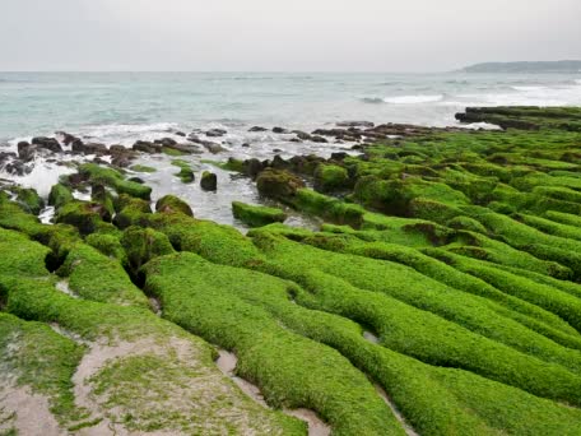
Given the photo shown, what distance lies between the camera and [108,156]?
3043cm

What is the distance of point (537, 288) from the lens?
9790 millimetres

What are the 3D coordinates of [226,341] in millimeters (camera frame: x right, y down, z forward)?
(-1204, 2307, 8616)

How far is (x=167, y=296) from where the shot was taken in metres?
10.2

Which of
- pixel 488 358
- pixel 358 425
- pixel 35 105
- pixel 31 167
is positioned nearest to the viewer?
pixel 358 425

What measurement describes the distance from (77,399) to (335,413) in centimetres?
388

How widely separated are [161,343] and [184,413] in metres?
1.94

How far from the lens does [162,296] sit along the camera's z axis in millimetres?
10264

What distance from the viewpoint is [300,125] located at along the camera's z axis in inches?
1898

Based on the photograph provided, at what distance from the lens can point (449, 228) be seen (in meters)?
13.8

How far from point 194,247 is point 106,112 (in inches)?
2023

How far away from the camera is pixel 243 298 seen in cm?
989

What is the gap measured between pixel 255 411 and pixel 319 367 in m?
1.30

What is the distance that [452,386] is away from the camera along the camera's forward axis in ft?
23.2

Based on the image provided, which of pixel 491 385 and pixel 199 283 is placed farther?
pixel 199 283

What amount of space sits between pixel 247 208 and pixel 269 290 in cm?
800

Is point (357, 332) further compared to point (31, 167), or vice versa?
point (31, 167)

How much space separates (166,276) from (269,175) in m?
11.3

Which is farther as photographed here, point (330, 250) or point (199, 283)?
point (330, 250)

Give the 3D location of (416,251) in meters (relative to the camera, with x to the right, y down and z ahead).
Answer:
(3.34, 0.90, 12.07)

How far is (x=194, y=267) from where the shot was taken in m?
11.3

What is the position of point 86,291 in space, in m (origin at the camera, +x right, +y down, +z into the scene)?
(-4.53, 1.62, 10.27)

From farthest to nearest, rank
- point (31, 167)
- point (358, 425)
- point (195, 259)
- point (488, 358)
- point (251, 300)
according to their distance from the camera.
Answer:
point (31, 167)
point (195, 259)
point (251, 300)
point (488, 358)
point (358, 425)
